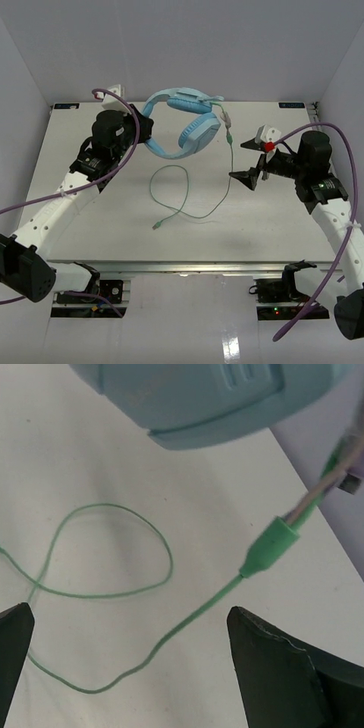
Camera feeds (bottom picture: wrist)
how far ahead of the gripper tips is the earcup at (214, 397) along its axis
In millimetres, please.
Still 70 millimetres.

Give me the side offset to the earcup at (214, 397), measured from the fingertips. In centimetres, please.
About 4 centimetres right.

